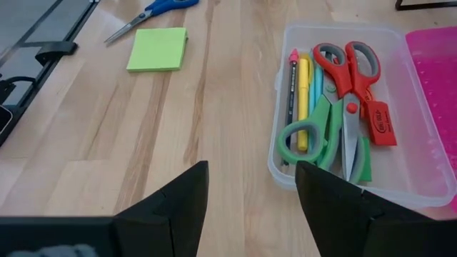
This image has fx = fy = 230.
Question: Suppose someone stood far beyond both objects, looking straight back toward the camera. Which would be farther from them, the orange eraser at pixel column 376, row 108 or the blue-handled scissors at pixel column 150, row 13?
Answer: The orange eraser.

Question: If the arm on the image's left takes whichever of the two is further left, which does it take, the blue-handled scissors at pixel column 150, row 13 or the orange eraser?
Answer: The blue-handled scissors.

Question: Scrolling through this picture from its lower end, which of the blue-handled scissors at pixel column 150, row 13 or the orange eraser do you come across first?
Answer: The orange eraser.

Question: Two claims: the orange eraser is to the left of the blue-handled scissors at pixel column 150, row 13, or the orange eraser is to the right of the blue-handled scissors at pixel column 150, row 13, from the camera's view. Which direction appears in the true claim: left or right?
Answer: Right.

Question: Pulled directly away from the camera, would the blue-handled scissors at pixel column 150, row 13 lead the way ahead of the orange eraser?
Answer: Yes.

